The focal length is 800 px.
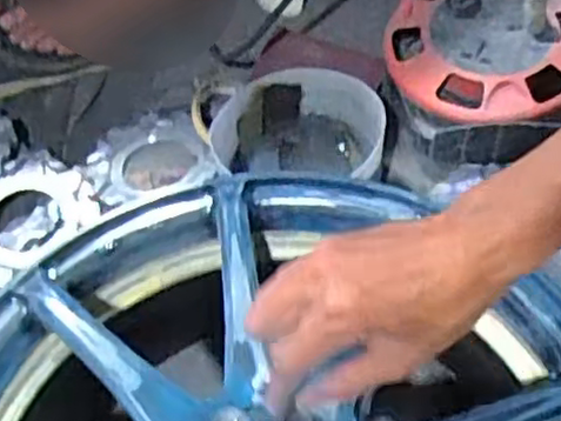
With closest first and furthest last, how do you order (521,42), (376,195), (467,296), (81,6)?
(467,296) < (376,195) < (521,42) < (81,6)

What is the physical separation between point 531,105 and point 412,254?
37.4cm

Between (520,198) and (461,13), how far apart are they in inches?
17.32

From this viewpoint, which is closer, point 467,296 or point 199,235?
point 467,296

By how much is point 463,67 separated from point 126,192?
0.349m

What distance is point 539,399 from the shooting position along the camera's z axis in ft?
1.449

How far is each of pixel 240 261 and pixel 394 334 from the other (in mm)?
133

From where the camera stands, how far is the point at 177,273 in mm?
566

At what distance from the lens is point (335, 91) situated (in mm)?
775

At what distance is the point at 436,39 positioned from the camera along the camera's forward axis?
783 millimetres

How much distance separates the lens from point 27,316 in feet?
1.727

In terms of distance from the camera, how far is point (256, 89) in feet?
2.494

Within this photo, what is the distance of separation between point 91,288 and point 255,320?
0.159 m

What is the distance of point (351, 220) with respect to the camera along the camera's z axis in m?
0.552

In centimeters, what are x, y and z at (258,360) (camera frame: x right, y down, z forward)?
(-1.4, 9.3, 48.9)

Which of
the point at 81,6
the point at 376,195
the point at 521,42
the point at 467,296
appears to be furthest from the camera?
the point at 81,6

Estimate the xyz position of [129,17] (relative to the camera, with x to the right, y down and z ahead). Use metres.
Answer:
(-0.173, -0.222, 0.944)

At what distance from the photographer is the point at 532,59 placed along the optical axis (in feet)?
2.486

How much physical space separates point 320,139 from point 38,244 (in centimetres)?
29.0

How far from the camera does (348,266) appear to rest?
1.351 feet

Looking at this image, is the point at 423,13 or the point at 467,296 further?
the point at 423,13

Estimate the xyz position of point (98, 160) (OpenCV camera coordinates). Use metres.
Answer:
(-0.185, -0.050, 0.823)

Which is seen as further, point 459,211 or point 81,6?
point 81,6
